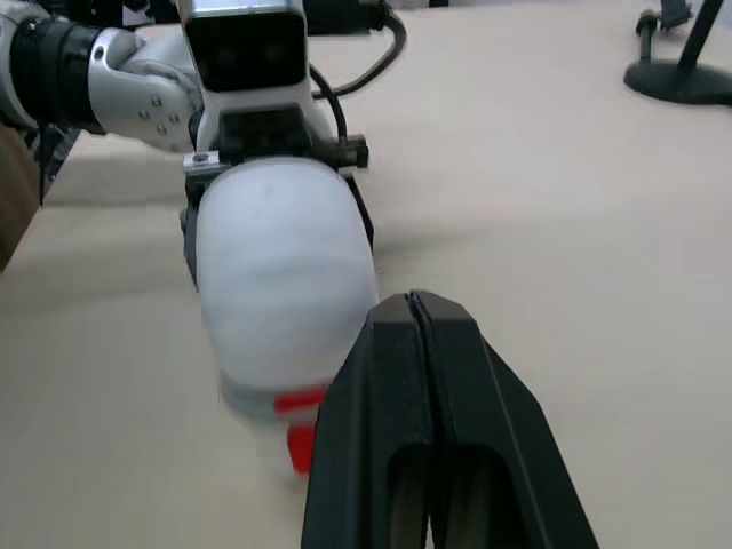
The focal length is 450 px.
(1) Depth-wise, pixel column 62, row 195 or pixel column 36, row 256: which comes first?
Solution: Pixel column 36, row 256 is closer.
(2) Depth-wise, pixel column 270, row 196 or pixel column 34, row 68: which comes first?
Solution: Pixel column 270, row 196 is closer.
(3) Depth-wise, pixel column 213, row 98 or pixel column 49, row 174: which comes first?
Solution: Pixel column 213, row 98 is closer.
